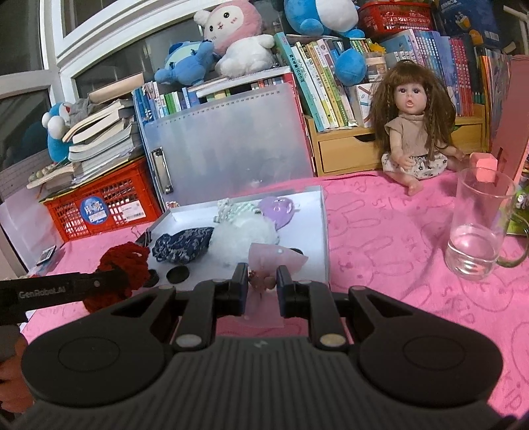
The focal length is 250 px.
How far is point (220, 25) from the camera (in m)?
0.472
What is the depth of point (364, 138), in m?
0.492
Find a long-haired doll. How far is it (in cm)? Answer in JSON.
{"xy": [412, 114], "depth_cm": 38.0}
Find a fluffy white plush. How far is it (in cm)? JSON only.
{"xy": [230, 242], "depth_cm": 29.9}
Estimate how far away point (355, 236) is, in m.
0.316
